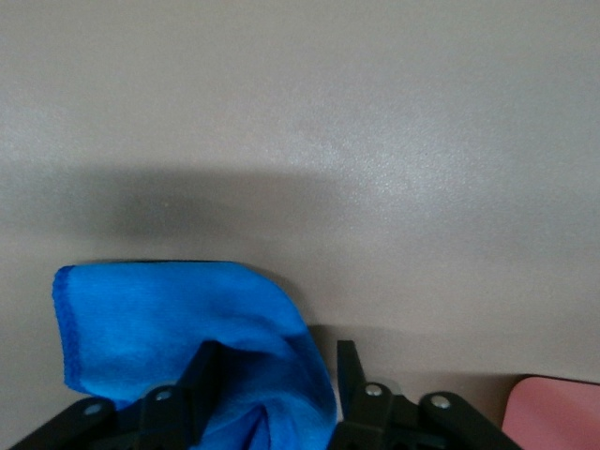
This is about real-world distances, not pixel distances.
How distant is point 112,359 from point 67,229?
63 millimetres

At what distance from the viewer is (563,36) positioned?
0.157 meters

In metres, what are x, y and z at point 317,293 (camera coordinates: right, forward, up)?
(0.007, 0.168, -0.031)

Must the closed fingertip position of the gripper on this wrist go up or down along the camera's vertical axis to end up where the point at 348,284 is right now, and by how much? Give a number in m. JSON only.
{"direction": "up", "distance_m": 0.033}

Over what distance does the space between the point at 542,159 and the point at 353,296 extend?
0.349 feet

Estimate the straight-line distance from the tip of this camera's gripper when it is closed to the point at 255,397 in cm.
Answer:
2.6

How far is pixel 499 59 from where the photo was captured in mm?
158

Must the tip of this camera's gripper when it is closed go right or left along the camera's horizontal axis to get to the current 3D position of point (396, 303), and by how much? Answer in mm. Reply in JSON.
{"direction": "right", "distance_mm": 55}

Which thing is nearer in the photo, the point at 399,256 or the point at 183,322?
the point at 183,322

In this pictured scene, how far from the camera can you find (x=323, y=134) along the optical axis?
0.524 ft

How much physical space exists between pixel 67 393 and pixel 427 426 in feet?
0.537

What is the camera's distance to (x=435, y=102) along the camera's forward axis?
159 millimetres

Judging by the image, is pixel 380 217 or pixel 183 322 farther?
pixel 380 217

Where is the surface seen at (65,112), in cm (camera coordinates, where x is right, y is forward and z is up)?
(-10.2, 15.5, 4.9)

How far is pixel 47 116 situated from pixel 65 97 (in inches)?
0.46

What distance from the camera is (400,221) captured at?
16.5 cm

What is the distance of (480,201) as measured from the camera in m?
0.165

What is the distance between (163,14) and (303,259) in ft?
0.396

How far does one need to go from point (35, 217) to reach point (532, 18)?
0.773 ft

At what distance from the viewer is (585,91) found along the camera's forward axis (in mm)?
161

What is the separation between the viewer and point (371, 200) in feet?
0.537

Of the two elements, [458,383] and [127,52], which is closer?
[127,52]

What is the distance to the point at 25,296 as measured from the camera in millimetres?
164

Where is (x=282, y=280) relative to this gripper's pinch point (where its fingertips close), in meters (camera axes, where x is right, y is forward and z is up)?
(0.002, 0.003, 0.035)

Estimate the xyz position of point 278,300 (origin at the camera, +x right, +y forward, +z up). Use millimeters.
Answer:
(-10, 153, -31)
